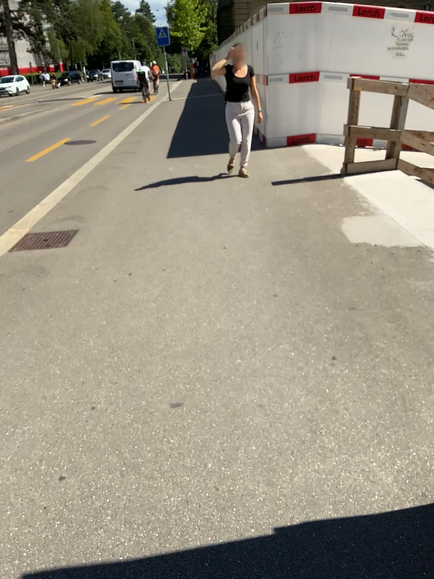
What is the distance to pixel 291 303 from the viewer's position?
301 centimetres

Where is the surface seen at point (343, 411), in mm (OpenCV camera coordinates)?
(540, 531, 2072)

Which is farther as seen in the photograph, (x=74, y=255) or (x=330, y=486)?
(x=74, y=255)

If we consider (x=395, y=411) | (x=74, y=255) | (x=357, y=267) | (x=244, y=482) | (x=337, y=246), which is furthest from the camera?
(x=74, y=255)

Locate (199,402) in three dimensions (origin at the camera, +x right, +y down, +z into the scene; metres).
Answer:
(-0.09, 0.52, 2.20)

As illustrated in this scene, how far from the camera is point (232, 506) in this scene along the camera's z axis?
5.49 ft

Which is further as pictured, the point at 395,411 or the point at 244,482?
the point at 395,411

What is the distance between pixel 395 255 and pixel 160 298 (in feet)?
5.76

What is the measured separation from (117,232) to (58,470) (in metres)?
2.96

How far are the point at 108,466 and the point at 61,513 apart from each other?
245 millimetres

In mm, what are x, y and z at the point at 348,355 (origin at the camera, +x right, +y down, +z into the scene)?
(662, 342, 2453)

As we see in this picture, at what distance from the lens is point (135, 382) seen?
237 centimetres

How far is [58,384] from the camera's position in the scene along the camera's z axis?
2412mm

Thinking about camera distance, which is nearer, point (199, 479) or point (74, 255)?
point (199, 479)

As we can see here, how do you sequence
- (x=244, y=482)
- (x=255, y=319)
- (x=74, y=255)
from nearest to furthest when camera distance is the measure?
(x=244, y=482) → (x=255, y=319) → (x=74, y=255)

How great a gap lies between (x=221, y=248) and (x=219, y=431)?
2.16 metres

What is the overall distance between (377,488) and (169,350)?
1291 mm

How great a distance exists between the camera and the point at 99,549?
1538mm

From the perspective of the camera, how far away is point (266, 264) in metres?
3.61

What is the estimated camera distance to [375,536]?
5.05 feet

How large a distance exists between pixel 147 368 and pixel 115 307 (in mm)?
786

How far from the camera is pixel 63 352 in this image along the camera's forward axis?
2686mm

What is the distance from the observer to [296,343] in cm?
259
